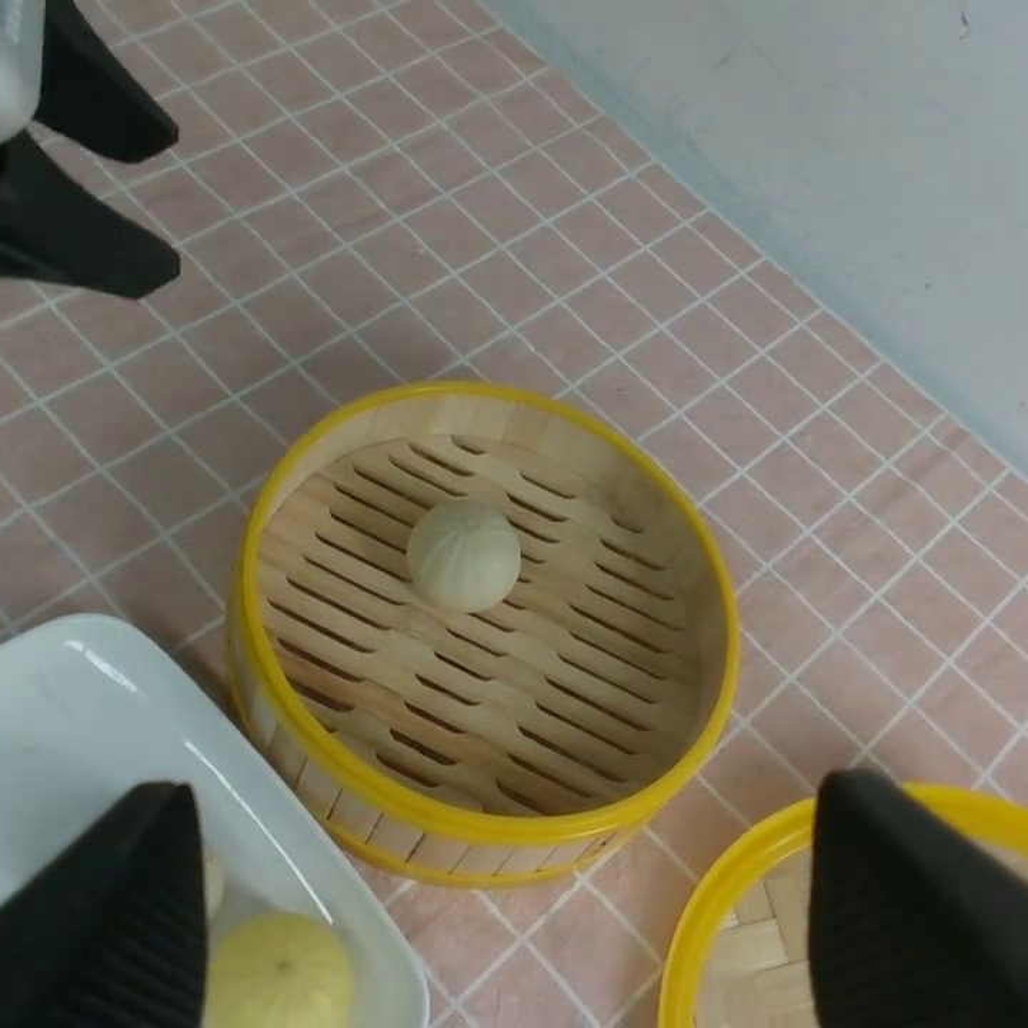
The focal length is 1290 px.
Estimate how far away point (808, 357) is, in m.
0.781
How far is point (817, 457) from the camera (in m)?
0.736
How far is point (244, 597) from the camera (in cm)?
53.5
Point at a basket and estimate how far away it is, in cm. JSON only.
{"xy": [483, 737], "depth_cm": 56.8}
